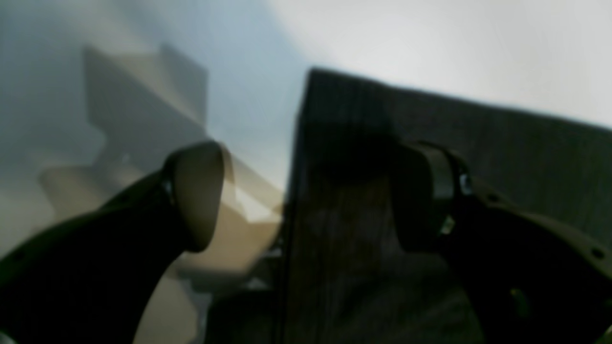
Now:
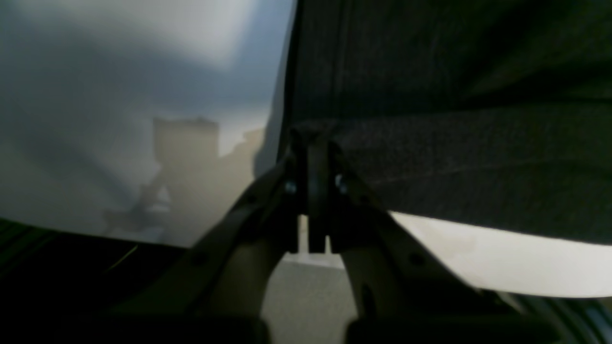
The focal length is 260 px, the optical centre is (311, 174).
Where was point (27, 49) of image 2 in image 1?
out of view
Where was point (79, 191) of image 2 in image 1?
out of view
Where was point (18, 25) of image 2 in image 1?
out of view
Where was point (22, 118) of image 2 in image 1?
out of view
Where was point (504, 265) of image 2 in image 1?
out of view
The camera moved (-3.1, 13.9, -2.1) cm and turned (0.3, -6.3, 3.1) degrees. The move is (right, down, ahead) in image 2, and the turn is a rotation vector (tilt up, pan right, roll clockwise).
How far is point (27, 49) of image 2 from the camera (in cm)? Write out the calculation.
In image 1: out of view, so can't triangulate
Depth by eye ≈ 17.6 cm
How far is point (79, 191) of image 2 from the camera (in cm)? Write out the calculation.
In image 1: out of view, so can't triangulate
Depth by eye ≈ 21.2 cm
